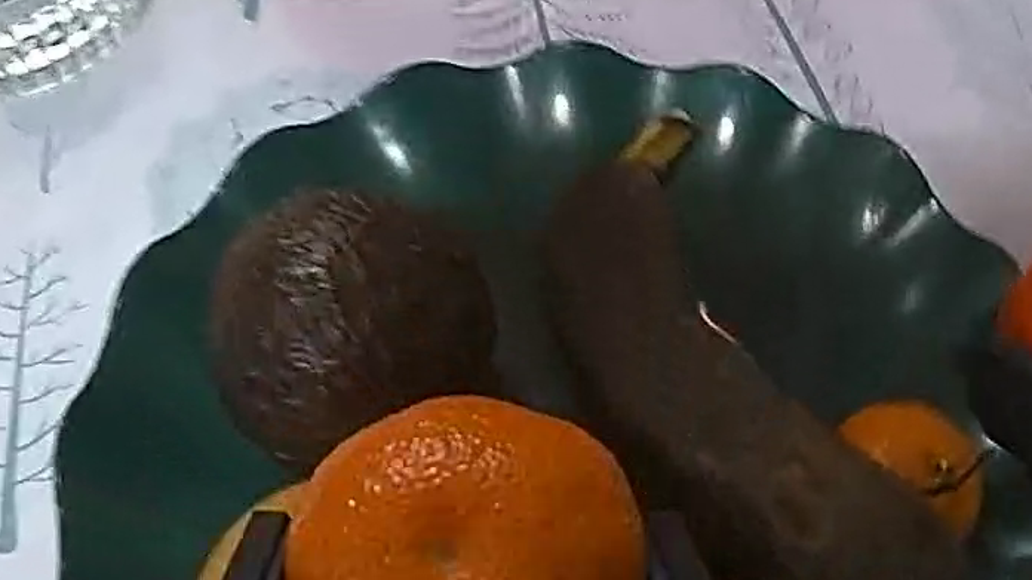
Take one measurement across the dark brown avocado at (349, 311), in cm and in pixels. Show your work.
True size ≈ 5.6 cm
Opposite edges: (213, 370), (474, 259)
Apparent size = √((474 - 213)² + (370 - 259)²) = 284 px
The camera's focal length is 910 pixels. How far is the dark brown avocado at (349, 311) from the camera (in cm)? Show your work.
Distance from the camera = focal length × true size / apparent size = 910 × 5.6 / 284 = 17.9 cm
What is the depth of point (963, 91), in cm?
27.2
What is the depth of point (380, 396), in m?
0.17
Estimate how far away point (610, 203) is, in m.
0.21
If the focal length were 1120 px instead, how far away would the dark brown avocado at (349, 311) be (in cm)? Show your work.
Distance from the camera = focal length × true size / apparent size = 1120 × 5.6 / 284 = 22.1 cm
